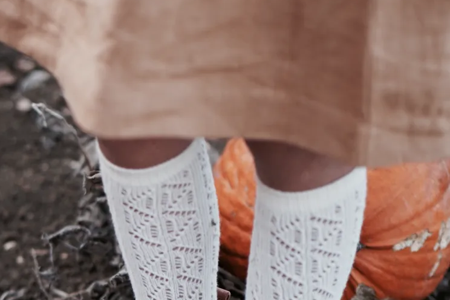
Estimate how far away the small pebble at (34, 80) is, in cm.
325.2
